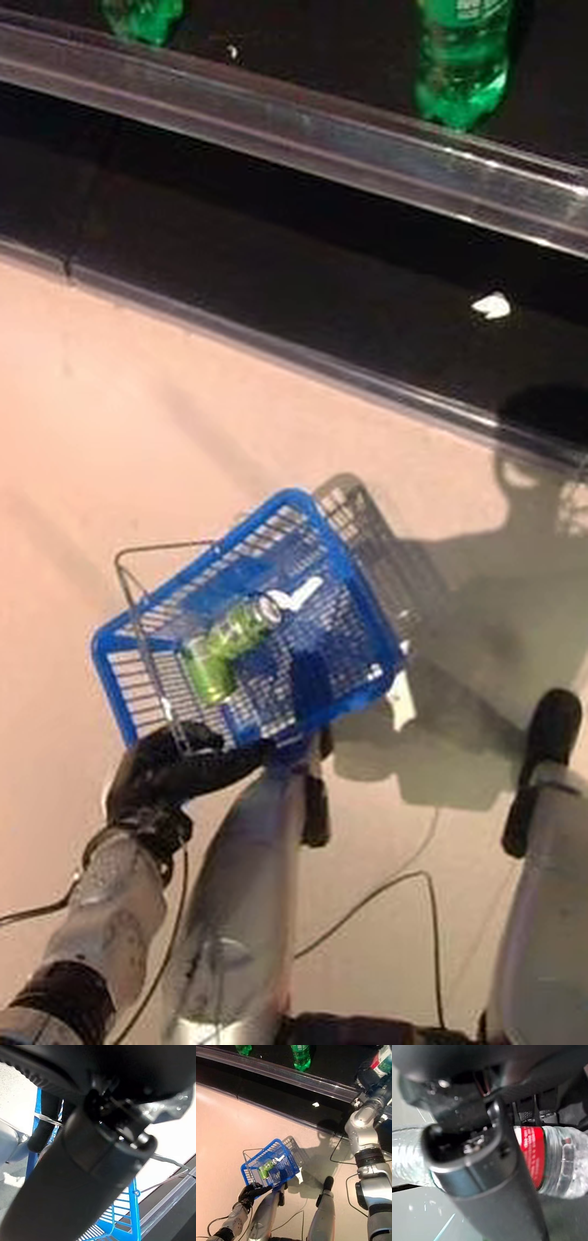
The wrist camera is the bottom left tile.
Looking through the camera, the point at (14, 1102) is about 47.9 centimeters away.
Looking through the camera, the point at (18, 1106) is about 48.3 centimeters away.
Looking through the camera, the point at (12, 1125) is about 46.9 centimeters away.
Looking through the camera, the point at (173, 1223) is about 56.0 centimeters away.
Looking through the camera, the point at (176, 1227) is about 56.7 centimeters away.
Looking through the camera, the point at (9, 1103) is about 47.2 centimeters away.
